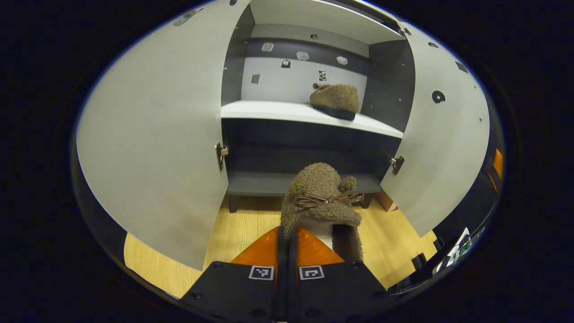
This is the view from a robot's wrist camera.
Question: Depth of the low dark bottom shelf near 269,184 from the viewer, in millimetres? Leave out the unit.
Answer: 373

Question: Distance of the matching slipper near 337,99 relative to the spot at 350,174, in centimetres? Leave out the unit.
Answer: 30

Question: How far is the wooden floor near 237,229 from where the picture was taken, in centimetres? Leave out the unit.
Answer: 34

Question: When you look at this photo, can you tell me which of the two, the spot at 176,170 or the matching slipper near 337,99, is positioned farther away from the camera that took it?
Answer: matching slipper near 337,99

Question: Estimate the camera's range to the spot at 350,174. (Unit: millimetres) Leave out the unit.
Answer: 465

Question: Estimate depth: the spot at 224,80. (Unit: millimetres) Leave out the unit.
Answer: 278

